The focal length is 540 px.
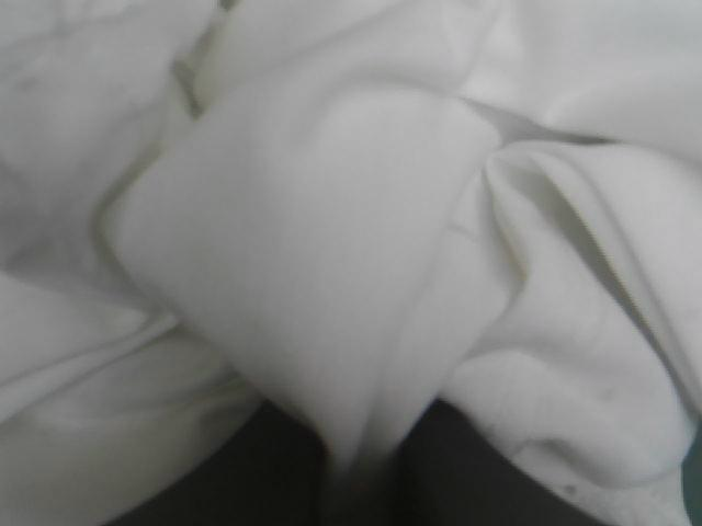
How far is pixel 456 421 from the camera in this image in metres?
0.087

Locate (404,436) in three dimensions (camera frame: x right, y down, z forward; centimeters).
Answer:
(0.8, 3.0, 8.2)

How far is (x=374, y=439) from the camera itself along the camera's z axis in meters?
0.089

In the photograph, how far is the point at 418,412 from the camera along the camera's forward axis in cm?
8.8

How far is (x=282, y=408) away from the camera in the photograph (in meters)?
0.088

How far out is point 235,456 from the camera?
75 mm

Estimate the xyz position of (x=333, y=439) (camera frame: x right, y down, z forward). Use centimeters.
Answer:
(-0.3, 3.3, 8.8)

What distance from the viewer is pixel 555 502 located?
0.065 meters

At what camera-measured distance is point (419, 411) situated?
88 millimetres

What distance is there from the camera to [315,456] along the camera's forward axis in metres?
0.077

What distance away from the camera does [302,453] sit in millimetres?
76

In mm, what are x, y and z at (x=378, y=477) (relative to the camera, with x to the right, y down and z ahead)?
(5, 40, 90)
